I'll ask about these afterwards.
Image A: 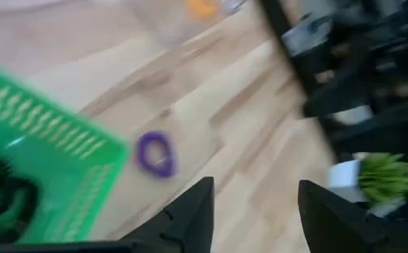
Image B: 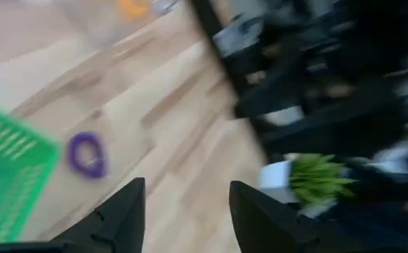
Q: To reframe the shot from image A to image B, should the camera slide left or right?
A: right
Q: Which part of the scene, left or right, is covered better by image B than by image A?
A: right
